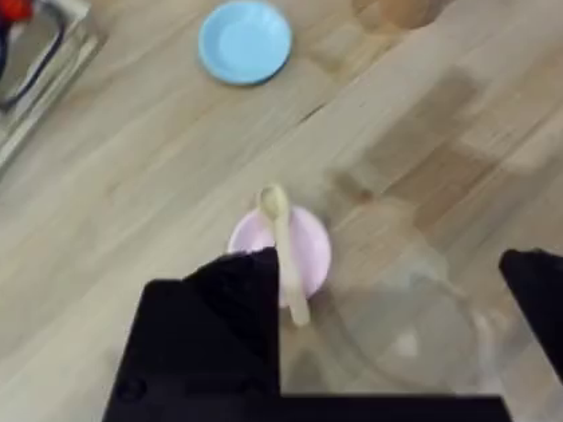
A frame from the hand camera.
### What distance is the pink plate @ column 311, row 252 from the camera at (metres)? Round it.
0.38 metres

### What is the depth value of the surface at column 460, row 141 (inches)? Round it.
16 inches

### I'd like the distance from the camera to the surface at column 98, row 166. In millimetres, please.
405 millimetres

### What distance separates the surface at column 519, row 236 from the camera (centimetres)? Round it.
39 centimetres

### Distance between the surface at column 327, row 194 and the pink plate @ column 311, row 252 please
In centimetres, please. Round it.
5 centimetres

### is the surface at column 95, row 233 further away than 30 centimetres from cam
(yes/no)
yes

